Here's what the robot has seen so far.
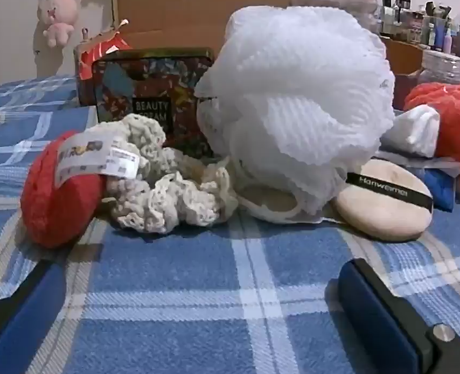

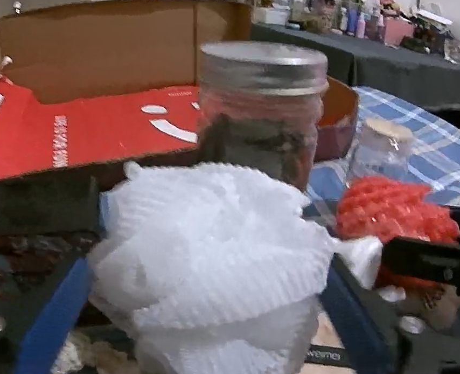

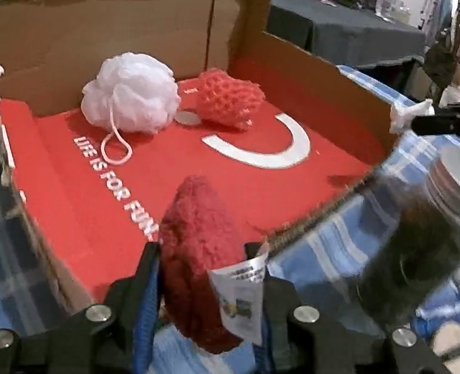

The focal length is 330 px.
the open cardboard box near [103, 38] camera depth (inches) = 12.0
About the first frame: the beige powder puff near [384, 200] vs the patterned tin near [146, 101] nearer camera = beige powder puff
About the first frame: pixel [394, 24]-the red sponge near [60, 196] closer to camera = red sponge near [60, 196]
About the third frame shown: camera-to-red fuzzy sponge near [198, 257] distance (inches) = 3.8
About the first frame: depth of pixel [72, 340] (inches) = 3.4
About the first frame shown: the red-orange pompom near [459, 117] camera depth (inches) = 6.0
